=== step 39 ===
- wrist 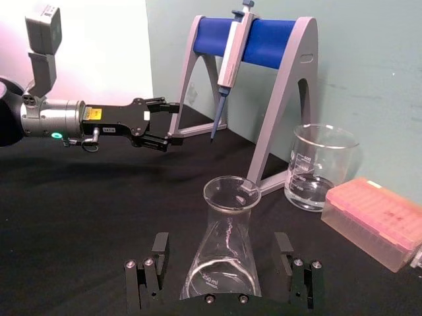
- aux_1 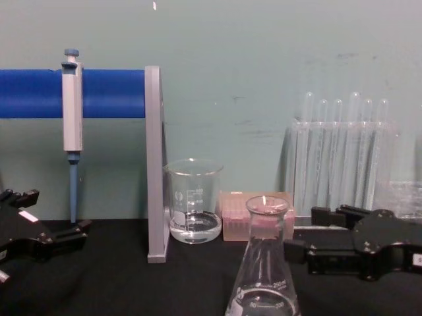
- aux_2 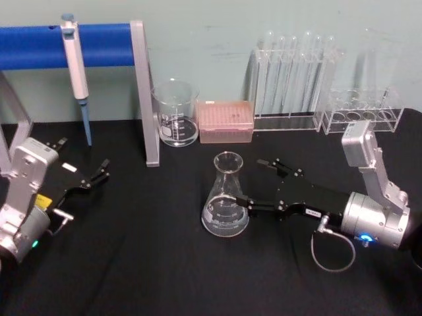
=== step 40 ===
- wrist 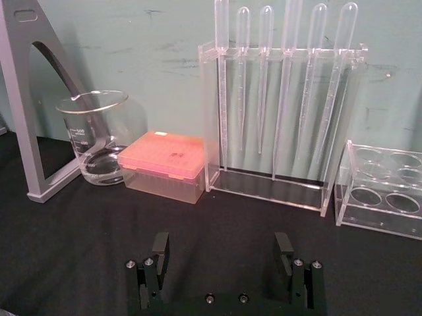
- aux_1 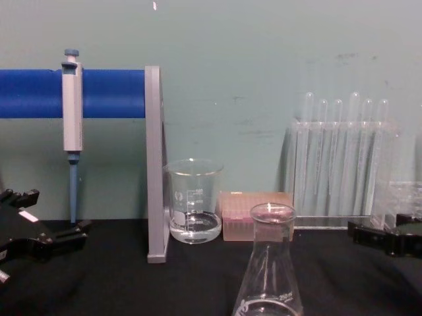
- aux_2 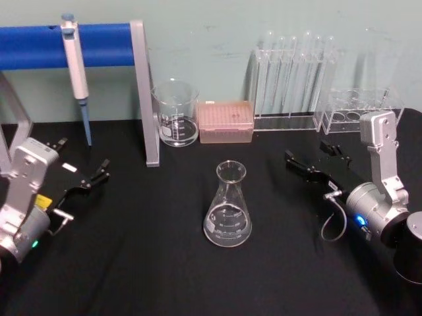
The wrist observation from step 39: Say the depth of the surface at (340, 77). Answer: 16.4 in
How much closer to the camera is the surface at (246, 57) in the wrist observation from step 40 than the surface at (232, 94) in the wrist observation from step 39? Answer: 15.1 in
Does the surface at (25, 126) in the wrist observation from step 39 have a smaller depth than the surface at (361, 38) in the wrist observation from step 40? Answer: No
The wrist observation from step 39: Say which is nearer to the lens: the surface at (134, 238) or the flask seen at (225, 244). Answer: The flask seen at (225, 244)
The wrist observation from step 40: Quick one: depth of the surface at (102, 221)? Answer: 12.5 in
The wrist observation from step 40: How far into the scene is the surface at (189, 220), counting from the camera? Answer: 12.3 in
